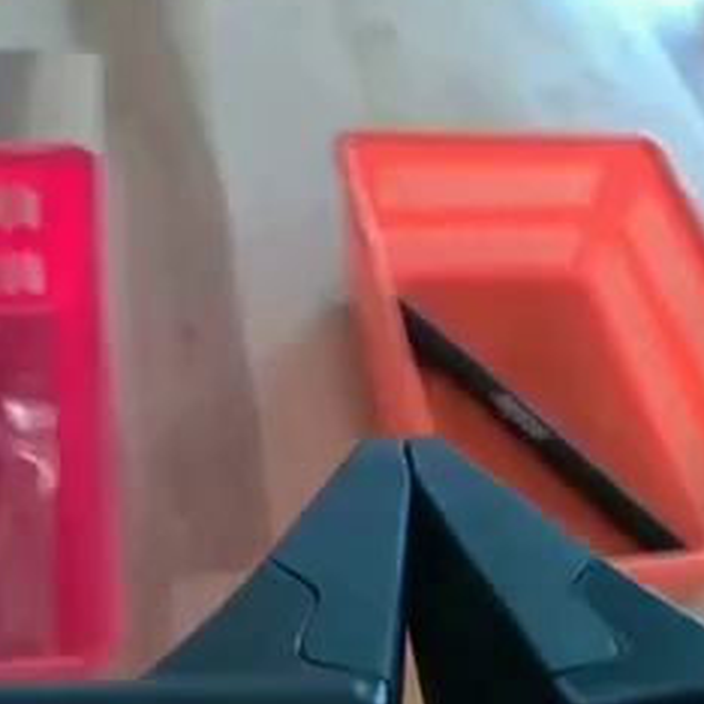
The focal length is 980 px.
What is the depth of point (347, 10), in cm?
44.9
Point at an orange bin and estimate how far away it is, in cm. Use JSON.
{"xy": [531, 233], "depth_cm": 34.2}
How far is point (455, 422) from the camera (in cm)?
30.7
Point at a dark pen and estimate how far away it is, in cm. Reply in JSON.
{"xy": [443, 356], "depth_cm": 31.6}
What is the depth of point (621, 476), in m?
0.304
